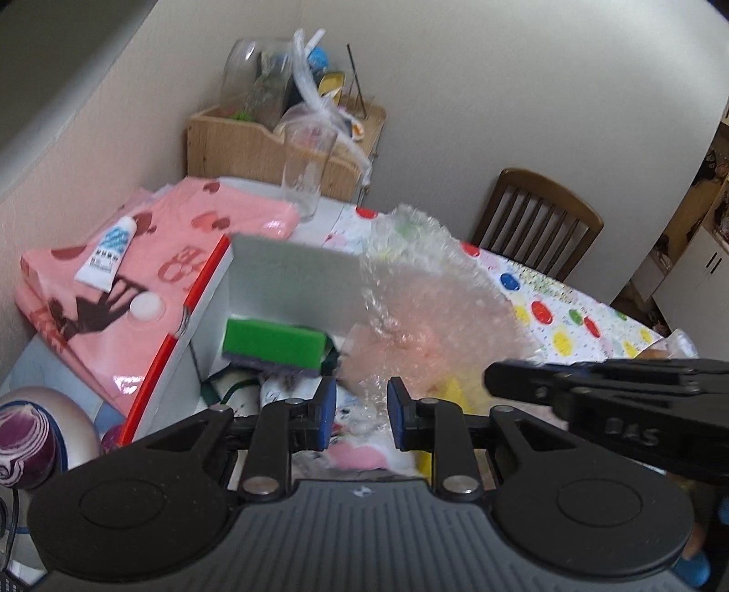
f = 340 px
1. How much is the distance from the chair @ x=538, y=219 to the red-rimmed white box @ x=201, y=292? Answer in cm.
126.3 centimeters
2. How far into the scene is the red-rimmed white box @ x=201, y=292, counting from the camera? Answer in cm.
24.5 centimeters
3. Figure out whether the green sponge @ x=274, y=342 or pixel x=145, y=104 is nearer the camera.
the green sponge @ x=274, y=342
